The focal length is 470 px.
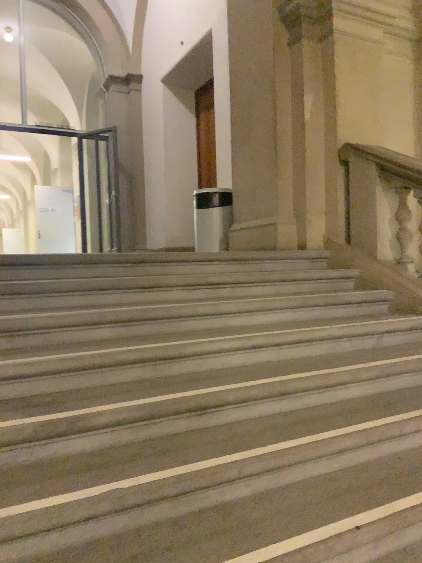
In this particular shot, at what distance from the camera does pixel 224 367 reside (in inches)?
89.0

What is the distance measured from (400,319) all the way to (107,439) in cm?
214

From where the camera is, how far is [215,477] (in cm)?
162

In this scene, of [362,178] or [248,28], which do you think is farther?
[248,28]

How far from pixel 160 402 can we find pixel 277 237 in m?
2.40

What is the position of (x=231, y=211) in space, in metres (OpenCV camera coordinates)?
(0.21, -0.64, 4.67)

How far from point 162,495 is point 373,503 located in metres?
0.74

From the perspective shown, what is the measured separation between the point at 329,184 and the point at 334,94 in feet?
2.39

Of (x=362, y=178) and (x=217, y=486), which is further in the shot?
(x=362, y=178)

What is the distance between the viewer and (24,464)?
5.20 feet

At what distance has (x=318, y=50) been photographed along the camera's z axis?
384 cm

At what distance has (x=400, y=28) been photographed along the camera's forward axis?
13.7 ft

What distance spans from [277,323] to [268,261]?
2.66 feet

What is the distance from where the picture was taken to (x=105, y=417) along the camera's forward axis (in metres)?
1.78

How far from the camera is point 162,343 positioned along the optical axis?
92.0 inches

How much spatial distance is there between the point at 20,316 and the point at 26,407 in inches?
22.9

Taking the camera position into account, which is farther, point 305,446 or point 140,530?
point 305,446

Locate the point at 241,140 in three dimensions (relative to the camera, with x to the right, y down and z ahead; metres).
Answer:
(0.29, -1.24, 4.33)

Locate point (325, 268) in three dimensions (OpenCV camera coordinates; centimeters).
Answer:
(87, -5, 354)

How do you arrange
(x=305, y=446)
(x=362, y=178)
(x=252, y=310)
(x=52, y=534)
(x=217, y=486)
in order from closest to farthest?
(x=52, y=534) → (x=217, y=486) → (x=305, y=446) → (x=252, y=310) → (x=362, y=178)

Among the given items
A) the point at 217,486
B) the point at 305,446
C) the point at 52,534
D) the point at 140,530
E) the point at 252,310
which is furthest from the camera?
the point at 252,310

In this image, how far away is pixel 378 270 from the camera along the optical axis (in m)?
3.37

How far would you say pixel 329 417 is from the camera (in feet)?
6.70
